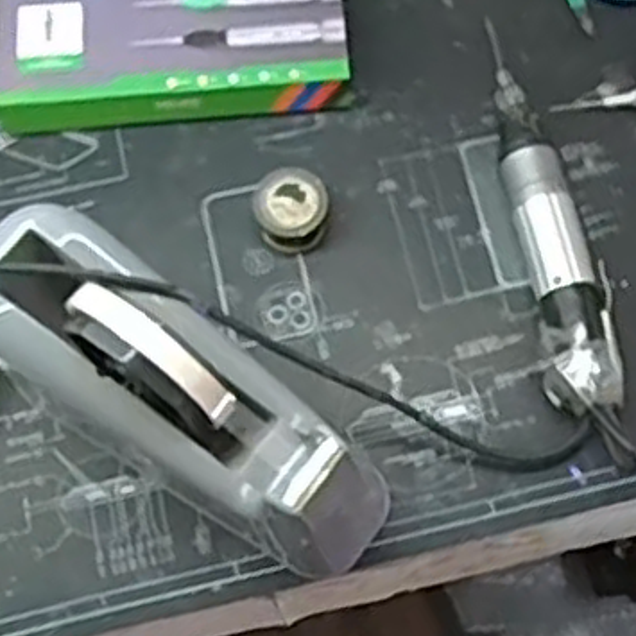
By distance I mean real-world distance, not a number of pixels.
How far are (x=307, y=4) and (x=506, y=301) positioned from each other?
0.639ft

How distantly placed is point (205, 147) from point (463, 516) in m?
0.244

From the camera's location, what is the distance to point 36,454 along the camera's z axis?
0.554 m

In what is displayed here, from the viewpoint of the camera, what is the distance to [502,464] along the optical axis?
1.758 ft

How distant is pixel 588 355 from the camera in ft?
1.709

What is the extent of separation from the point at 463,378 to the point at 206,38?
0.748 ft

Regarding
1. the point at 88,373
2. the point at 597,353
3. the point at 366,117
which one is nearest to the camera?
the point at 88,373

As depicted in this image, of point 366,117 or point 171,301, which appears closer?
point 171,301

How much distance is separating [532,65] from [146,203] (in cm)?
22.9

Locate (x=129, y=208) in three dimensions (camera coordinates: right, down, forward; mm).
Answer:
(-100, -58, 597)

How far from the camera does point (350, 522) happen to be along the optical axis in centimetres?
52.5

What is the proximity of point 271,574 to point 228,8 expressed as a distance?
11.88 inches

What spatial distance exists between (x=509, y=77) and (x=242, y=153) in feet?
0.496

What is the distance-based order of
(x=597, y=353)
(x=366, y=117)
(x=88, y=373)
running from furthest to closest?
(x=366, y=117) > (x=597, y=353) > (x=88, y=373)

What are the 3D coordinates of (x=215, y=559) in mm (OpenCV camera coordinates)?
(-50, 118, 530)

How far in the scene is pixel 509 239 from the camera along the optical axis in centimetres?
57.8

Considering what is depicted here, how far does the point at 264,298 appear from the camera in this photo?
1.890 ft

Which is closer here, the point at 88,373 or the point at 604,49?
the point at 88,373

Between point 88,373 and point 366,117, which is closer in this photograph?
point 88,373

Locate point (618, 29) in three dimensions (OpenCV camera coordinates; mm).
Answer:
(171, -164, 616)

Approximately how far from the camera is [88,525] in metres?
0.540

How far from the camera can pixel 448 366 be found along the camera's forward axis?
558 millimetres

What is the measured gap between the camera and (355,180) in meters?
0.595
